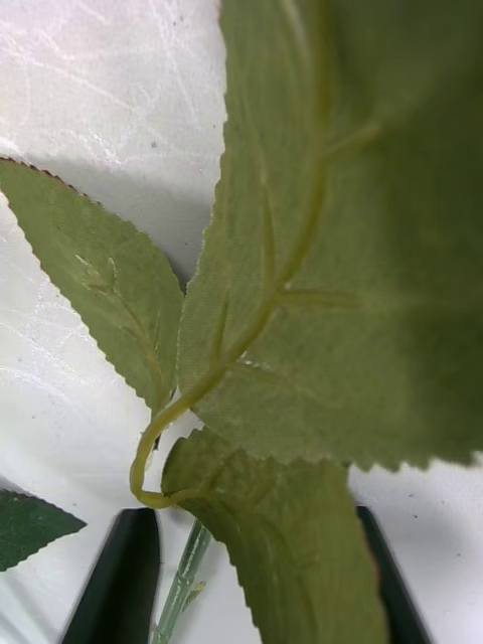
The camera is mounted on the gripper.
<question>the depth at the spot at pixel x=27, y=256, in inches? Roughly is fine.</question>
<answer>Looks like 3 in.</answer>
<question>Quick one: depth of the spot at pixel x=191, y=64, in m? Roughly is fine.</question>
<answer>The depth is 0.06 m.</answer>
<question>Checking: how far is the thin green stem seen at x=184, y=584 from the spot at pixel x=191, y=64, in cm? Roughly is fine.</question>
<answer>My estimate is 14 cm.</answer>
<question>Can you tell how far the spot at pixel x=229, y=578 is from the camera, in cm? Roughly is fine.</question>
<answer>I'd estimate 12 cm.</answer>
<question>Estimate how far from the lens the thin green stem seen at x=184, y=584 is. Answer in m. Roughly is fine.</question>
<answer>About 0.13 m from the camera.</answer>
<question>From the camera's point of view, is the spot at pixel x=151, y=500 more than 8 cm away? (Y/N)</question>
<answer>Y</answer>
